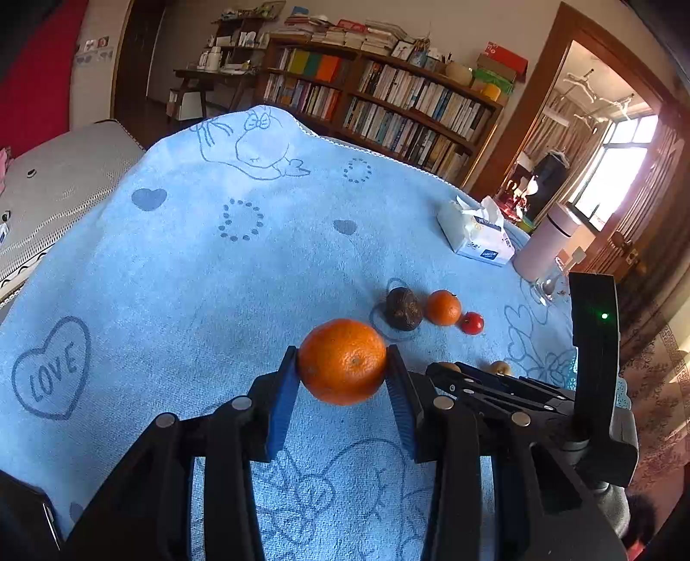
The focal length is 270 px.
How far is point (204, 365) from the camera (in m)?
0.16
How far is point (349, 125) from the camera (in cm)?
139.0
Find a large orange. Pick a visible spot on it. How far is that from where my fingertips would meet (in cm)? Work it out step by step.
Where the fingertips would meet: at (341, 354), depth ≈ 13.1 cm
Large orange: at (342, 361), depth ≈ 10.2 cm
Forward = object depth − fingertip depth = 10.2 − 13.1 = -2.9 cm
Right of the fingertips ≈ 0.0 cm
Down from the fingertips ≈ -0.5 cm
Straight-line distance = √(forward² + right² + down²) = √((-2.9)² + 0.0² + (-0.5)²) = 2.9 cm
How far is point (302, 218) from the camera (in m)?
0.30
